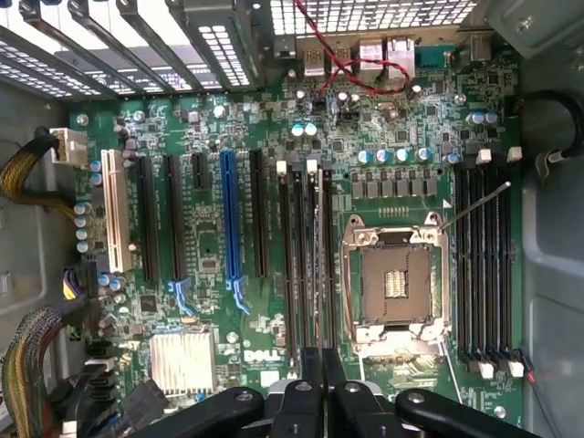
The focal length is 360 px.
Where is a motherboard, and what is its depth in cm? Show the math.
Location: (256, 227)
Opposite edges: (78, 239), (520, 235)
Span in pixels = sqrt((520 - 78)**2 + (239 - 235)**2) = 442 px
True span ~ 31.7 cm
Distance = focal length * true span / span in pixels = 360 * 31.7 / 442 = 25.8 cm
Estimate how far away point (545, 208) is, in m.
0.24
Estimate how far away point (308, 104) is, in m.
0.26
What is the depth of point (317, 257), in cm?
25.5
